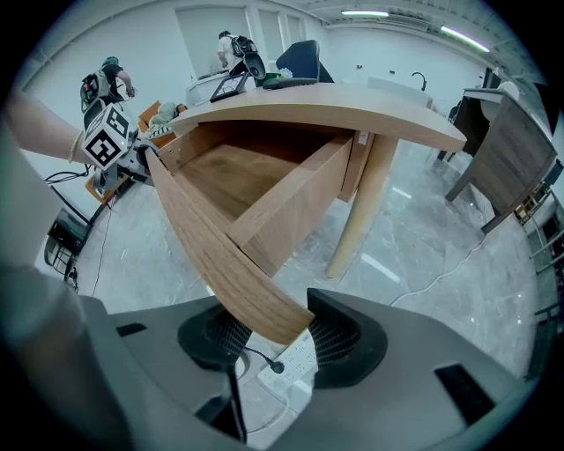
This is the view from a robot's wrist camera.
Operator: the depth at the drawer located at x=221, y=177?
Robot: The estimated depth of the drawer located at x=221, y=177 from the camera is 17.6 cm.
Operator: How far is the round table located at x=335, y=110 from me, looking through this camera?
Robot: The round table located at x=335, y=110 has a depth from the camera of 7.3 cm.
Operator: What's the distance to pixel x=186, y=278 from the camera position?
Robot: The distance between the camera and pixel x=186, y=278 comes out to 47.2 cm.
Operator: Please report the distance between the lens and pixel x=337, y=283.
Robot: Pixel x=337, y=283 is at a depth of 40.6 cm.
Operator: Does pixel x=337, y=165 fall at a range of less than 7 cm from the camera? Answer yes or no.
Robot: No.
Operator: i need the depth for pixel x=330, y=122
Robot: Measured from the camera, pixel x=330, y=122 is 8.1 cm away.
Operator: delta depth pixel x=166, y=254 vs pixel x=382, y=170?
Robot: Pixel x=166, y=254 sits deeper in the scene than pixel x=382, y=170, by 40.7 cm.
